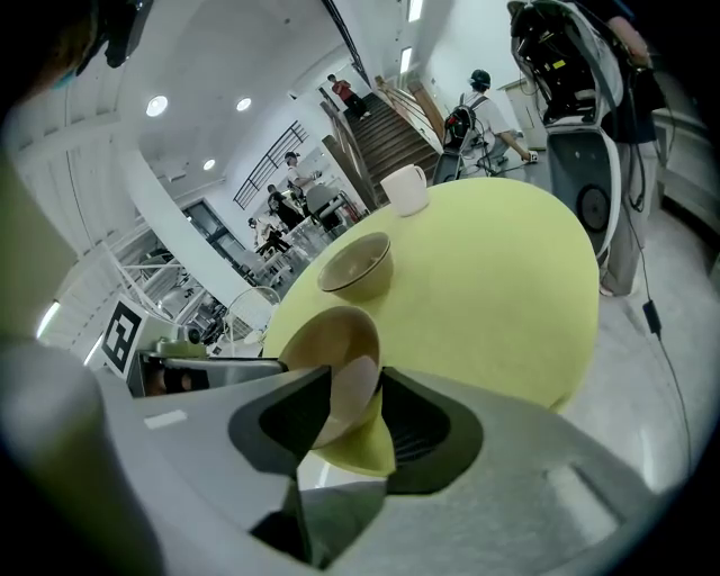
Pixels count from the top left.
How much more depth does the spot at column 477, row 339 have than the spot at column 311, row 380 (centimetres)? 3
How much more depth does the spot at column 480, row 333 have than the spot at column 392, row 379 (centimetres)? 3
How much more depth does the spot at column 305, row 154 have than the spot at column 438, row 221 (centimetres)? 485
Give the depth of the spot at column 271, row 272 relative to the camera. Answer in centimetres. 287
Between the spot at column 477, row 339 and the spot at column 305, row 154, how far is it (centimetres)? 715
dist the spot at column 392, row 379 to the spot at column 480, row 333 (centimetres)? 9
